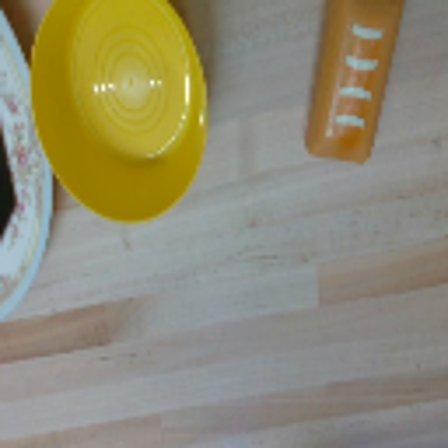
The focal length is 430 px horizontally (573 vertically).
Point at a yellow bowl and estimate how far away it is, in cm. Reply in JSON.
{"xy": [120, 106], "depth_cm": 30.9}
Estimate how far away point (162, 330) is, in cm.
37.9
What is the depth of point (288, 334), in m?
0.385
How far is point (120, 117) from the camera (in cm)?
31.0
